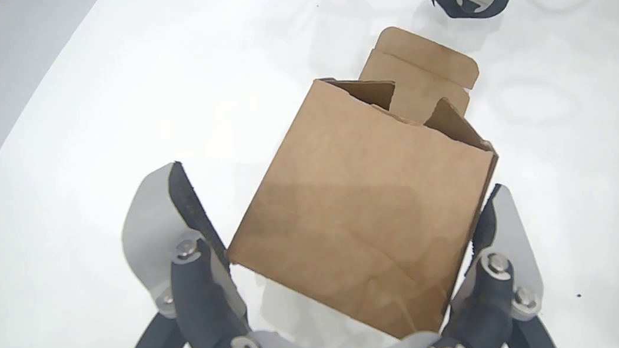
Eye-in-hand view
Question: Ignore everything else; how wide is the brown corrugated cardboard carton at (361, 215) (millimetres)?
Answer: around 78 mm

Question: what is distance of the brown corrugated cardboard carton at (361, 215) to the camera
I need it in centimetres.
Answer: around 9.9 cm

